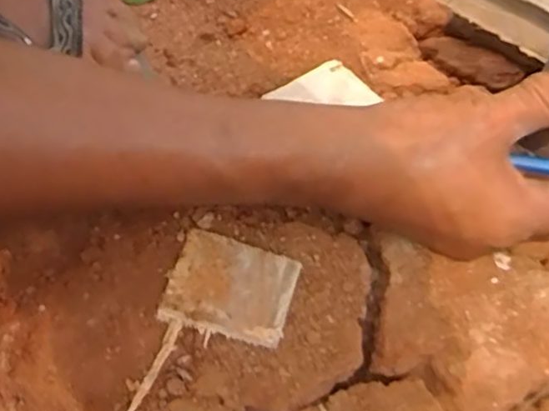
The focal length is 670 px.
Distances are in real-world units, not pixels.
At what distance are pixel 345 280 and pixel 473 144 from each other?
92 mm

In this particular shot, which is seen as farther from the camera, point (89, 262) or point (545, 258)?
point (545, 258)

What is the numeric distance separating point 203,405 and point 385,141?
5.46 inches

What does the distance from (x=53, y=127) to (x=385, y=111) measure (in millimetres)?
142

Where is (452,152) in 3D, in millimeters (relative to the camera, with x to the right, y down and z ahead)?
(77, -23, 294)

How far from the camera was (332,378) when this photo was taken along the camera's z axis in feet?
1.02

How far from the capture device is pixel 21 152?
234 mm

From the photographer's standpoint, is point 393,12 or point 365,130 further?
point 393,12

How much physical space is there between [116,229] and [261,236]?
0.07 m

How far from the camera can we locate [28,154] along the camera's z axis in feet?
0.77

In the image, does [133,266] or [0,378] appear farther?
[133,266]

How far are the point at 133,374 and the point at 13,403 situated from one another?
0.05 meters

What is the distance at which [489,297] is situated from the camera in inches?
12.95

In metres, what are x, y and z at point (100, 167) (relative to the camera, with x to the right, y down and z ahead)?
(-0.066, -0.015, 0.251)

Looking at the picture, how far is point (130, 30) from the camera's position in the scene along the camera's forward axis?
1.281ft

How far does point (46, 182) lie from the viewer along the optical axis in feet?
0.81

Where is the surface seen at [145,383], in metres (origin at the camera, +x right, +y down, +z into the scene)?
(-0.057, 0.078, 0.293)

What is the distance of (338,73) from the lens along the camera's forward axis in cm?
41.7

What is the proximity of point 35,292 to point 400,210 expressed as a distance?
0.564ft

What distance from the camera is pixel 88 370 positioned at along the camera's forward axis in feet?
0.96

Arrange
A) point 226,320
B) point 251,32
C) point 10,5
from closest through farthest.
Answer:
point 226,320
point 10,5
point 251,32

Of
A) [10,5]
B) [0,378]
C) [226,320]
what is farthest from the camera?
[10,5]

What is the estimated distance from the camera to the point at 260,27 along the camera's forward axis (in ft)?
1.46
